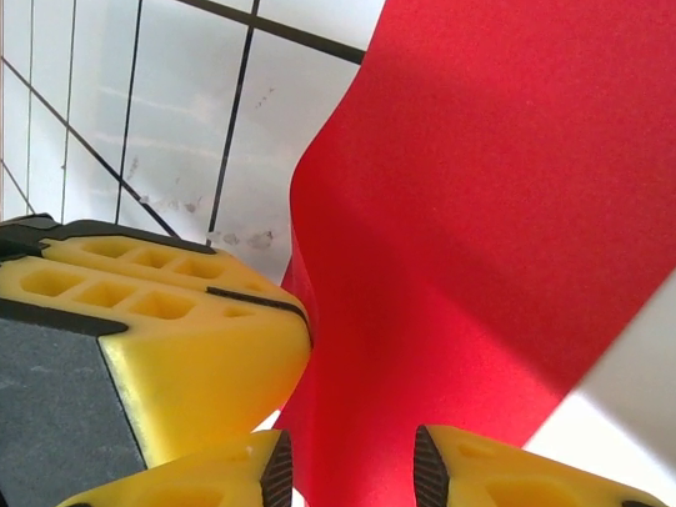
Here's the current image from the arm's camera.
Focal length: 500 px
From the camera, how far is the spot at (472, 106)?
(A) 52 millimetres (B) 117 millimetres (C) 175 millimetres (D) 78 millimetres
B

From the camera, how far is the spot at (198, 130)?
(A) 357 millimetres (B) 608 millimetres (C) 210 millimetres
C

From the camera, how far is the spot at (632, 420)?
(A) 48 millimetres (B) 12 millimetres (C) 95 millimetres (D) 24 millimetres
C

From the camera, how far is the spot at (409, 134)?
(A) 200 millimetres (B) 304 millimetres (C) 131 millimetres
C

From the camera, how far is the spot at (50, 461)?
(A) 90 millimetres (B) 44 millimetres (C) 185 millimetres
A

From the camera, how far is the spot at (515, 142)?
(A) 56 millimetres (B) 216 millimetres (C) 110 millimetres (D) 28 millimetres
C

